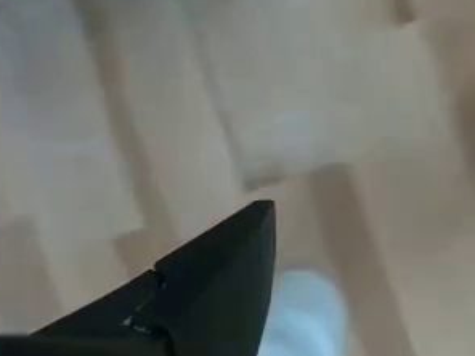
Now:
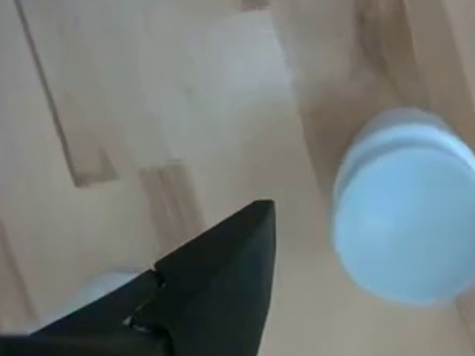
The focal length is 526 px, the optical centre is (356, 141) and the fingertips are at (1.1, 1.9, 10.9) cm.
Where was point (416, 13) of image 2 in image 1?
out of view
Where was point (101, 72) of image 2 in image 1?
[270, 87]
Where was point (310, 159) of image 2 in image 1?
[459, 147]
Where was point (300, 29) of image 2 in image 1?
[443, 38]
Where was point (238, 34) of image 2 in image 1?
[390, 47]
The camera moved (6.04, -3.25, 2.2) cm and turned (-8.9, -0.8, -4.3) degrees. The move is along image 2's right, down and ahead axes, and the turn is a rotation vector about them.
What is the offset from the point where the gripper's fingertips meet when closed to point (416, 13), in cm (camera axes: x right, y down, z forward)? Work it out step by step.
Match in image 1: out of view, so can't triangulate
Depth ≈ 17.4 cm
Right of the camera = (x − centre x) × depth ÷ focal length = (416 − 356) × 17.4 ÷ 526 = 2.0 cm
Down from the camera = (y − centre y) × depth ÷ focal length = (13 − 141) × 17.4 ÷ 526 = -4.2 cm
From the fingertips = (right, down, depth) − fingertips = (2.0, -4.2, 17.4) − (1.1, 1.9, 10.9) = (0.9, -6.1, 6.5) cm
Between the fingers? no
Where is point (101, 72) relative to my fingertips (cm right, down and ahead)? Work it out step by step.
Match in image 1: (270, 87)
Lens distortion: small
Without the rotation = (270, 87) rotated by (8.9, 0.8, 4.3) degrees = (283, -4)
Shift in x = 283 − 101 = 182 px
Pixels from centre = 283 − 356 = -73 px
Depth = (focal length × move right − pixels from centre × move ahead) ÷ shift = (526 × 6.04 − (-73) × 2.2) ÷ 182 = (3177.04 − (-160.6)) ÷ 182 = 3337.64 ÷ 182 = 18.3 cm
Right of the camera = (x − centre x) × depth ÷ focal length = (101 − 356) × 18.3 ÷ 526 = -8.9 cm
Down from the camera = (y − centre y) × depth ÷ focal length = (72 − 141) × 18.3 ÷ 526 = -2.4 cm
From the fingertips = (right, down, depth) − fingertips = (-8.9, -2.4, 18.3) − (1.1, 1.9, 10.9) = (-10.0, -4.3, 7.4) cm
Between the fingers? no
